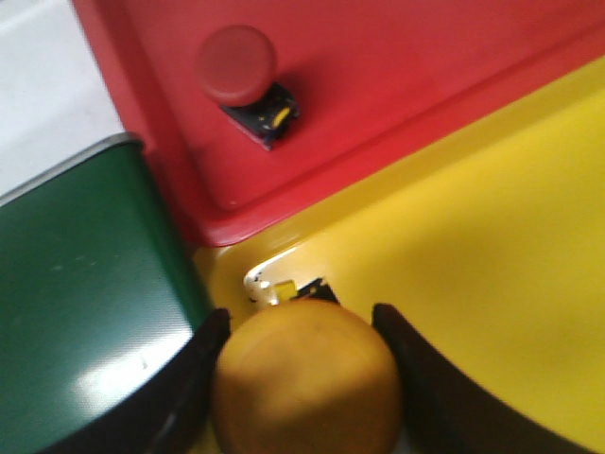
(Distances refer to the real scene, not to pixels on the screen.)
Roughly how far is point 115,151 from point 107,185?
16 millimetres

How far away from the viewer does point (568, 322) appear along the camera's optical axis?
0.250 meters

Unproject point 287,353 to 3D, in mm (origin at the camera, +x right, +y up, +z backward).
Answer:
(-2, -26, -87)

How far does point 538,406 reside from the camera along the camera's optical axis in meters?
0.247

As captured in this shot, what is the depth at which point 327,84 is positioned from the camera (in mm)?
282

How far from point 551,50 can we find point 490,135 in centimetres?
5.1

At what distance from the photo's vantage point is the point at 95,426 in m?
0.068

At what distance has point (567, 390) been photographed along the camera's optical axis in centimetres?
24.6

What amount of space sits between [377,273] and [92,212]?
15.2 centimetres

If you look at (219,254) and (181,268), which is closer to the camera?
(181,268)

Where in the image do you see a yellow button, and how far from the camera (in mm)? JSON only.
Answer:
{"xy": [304, 374], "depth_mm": 85}

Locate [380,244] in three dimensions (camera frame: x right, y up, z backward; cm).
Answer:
(4.6, -1.6, -26.6)

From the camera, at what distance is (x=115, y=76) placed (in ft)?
0.866

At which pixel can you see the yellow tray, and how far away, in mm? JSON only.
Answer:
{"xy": [492, 235], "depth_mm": 261}

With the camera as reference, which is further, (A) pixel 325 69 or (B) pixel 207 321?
(A) pixel 325 69

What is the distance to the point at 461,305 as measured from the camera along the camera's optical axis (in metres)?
0.257

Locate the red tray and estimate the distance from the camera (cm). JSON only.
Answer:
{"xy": [397, 65], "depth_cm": 27.9}

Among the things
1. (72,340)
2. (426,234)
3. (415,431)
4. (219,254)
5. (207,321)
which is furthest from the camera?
(426,234)

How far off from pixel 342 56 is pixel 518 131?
4.37 inches

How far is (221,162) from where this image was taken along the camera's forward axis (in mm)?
280
